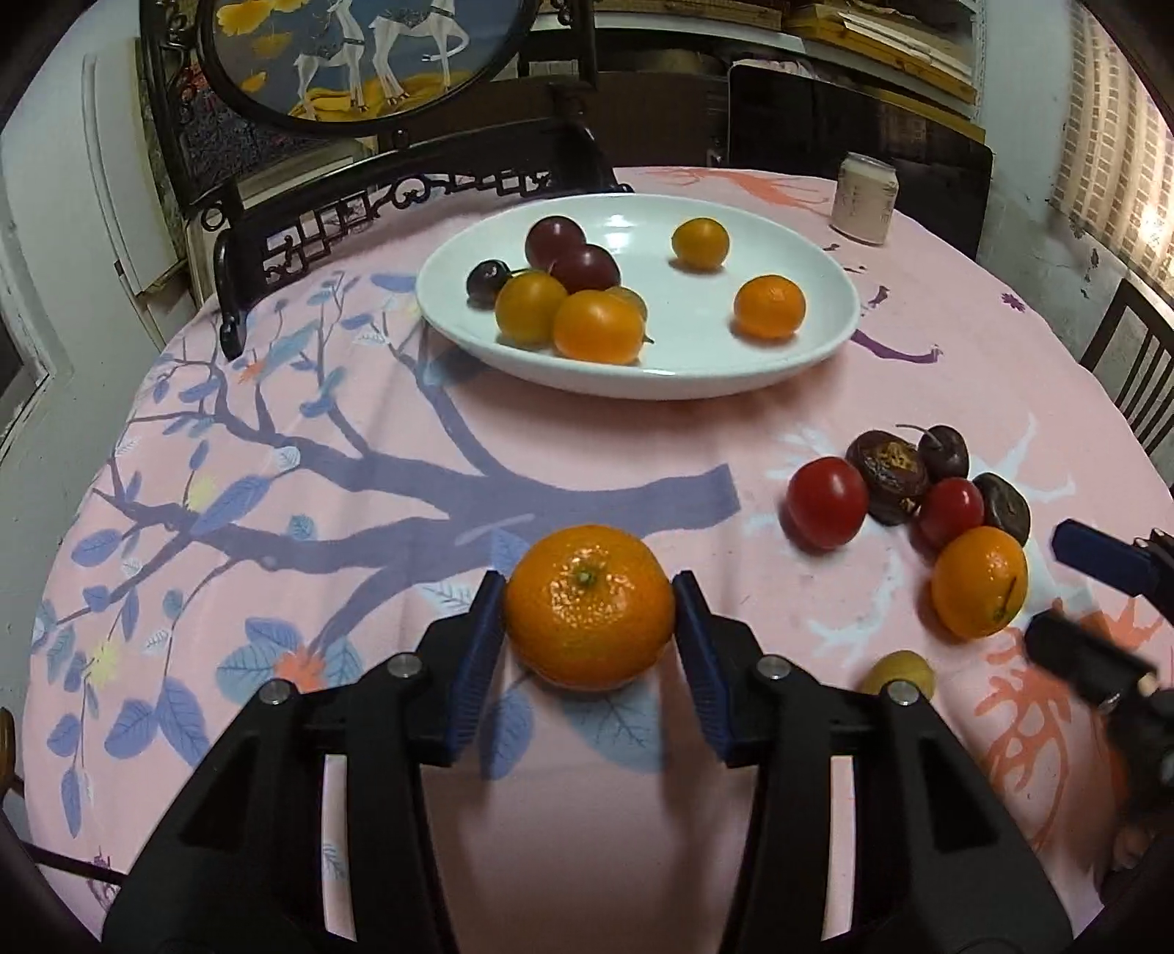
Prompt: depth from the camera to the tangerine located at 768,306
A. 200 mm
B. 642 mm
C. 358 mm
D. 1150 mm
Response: A

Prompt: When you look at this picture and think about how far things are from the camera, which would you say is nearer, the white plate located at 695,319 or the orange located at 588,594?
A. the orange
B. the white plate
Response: A

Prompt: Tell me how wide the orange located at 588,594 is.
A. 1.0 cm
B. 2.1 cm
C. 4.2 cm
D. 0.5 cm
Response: C

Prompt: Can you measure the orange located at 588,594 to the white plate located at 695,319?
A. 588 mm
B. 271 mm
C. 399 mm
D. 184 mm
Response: D

